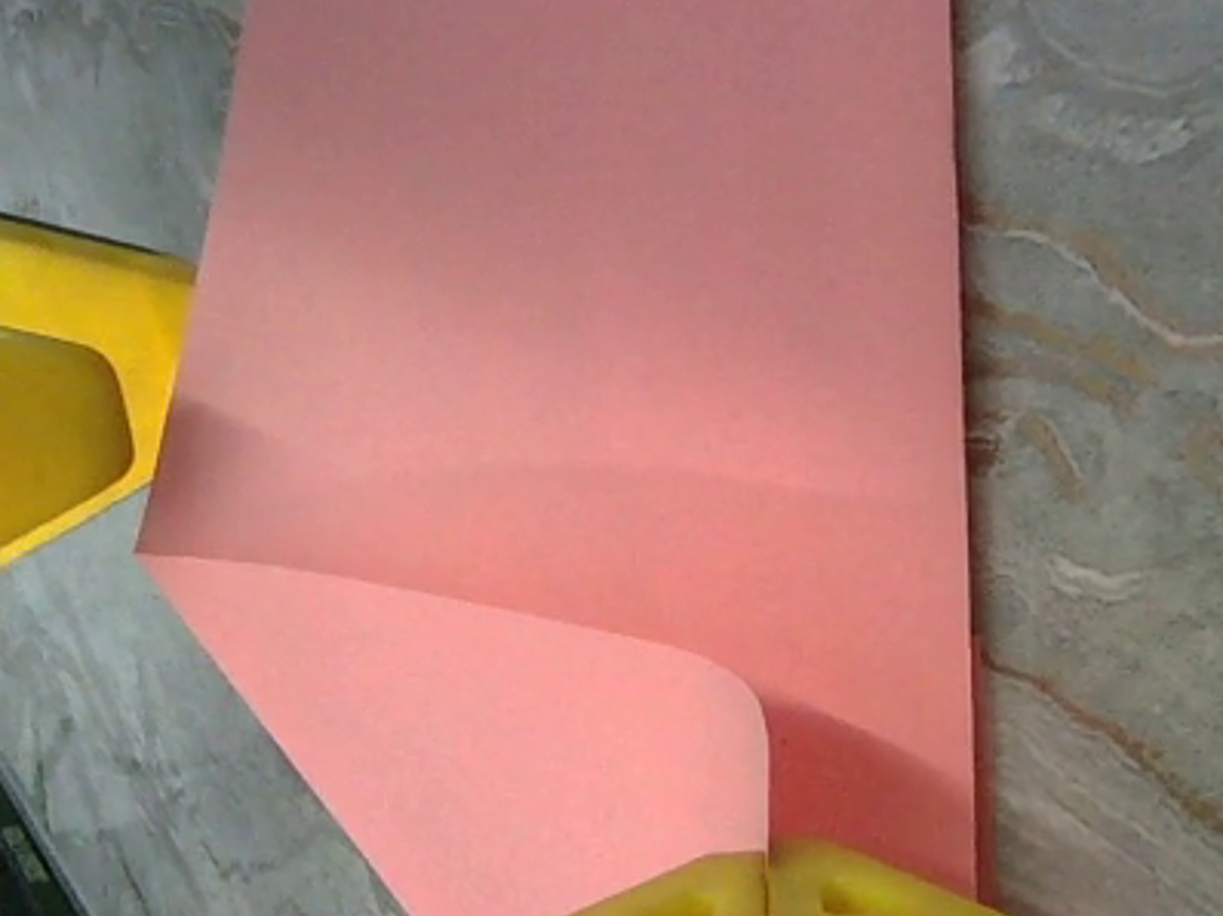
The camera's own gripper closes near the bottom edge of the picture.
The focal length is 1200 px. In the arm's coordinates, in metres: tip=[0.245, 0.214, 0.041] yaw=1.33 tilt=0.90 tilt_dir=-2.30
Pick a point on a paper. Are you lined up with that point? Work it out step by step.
Paper: pixel (576, 321)
Spot straight below the gripper: (971, 821)
Error right in the image ≈ -0.050 m
Error up in the image ≈ 0.048 m
Image right, in the arm's axes = (cos(yaw), sin(yaw)) = (cos(1.33), sin(1.33)) = (0.238, 0.971)
Image up, in the arm's axes = (-sin(yaw), cos(yaw)) = (-0.971, 0.238)
Move = error right * image right + error up * image up = -0.050 * (0.238, 0.971) + 0.048 * (-0.971, 0.238) = (-0.059, -0.037) m
Target = tip + move = (0.245, 0.214) + (-0.059, -0.037) = (0.186, 0.177) m
Distance to move = sqrt((-0.059)^2 + (-0.037)^2) = 0.070 m
Lined up (within 0.02 m)? 0.070 >= 0.02, so no
